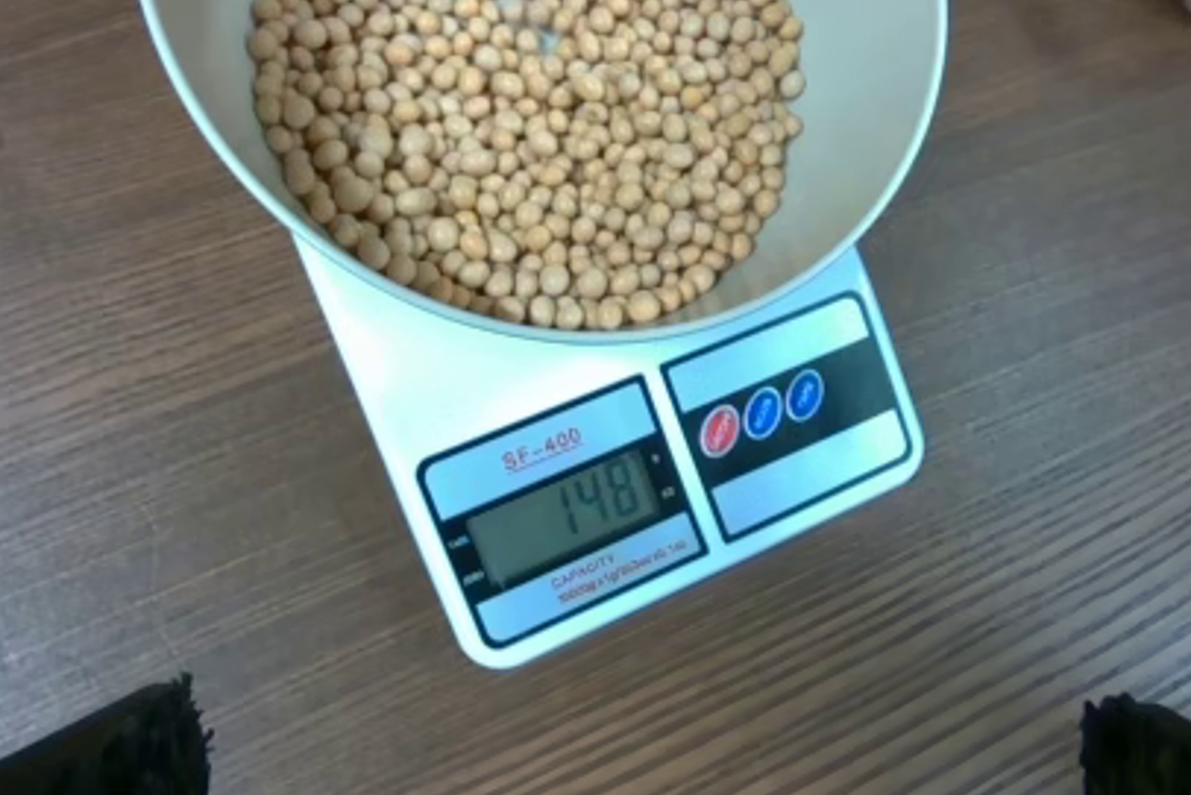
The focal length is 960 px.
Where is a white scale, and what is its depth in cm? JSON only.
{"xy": [602, 467], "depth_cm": 26.7}
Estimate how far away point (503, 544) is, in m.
0.258
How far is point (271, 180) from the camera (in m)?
0.197
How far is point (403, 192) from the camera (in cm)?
22.0
